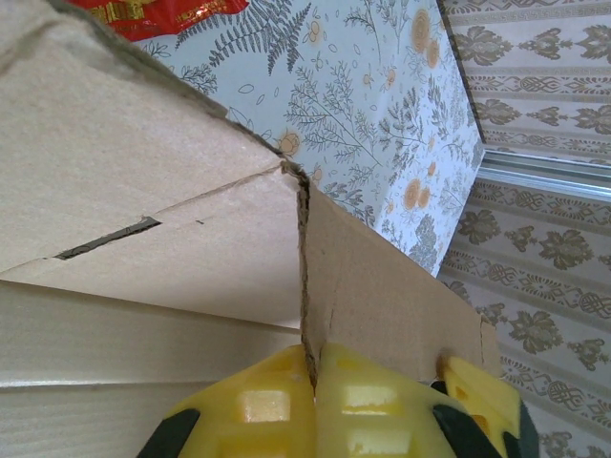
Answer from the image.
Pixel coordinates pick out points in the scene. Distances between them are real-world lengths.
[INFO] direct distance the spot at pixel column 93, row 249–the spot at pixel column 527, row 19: 17.8 inches
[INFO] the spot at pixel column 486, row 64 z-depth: 18.3 inches
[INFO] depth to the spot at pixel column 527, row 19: 15.0 inches
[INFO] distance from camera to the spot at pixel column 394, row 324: 5.9 inches
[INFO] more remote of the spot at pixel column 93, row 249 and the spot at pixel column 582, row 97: the spot at pixel column 582, row 97
